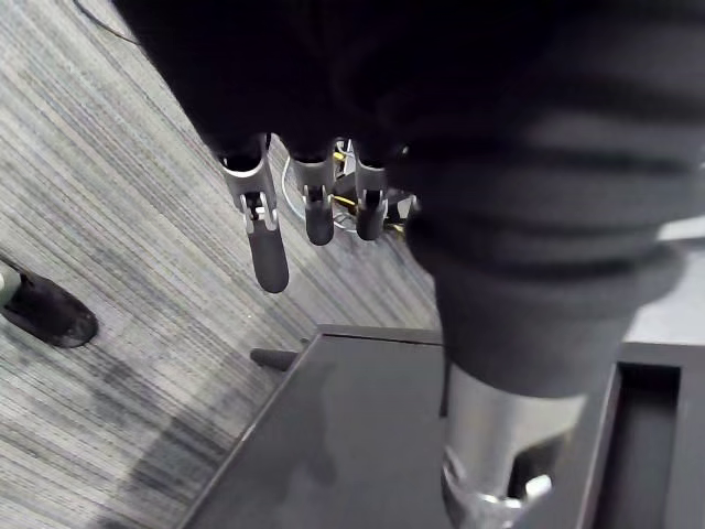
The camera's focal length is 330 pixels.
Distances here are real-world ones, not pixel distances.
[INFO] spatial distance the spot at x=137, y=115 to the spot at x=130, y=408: 48 cm.
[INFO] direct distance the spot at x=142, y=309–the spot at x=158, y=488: 30 cm.
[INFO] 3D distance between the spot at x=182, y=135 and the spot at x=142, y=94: 8 cm.
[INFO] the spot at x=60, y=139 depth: 50 cm.
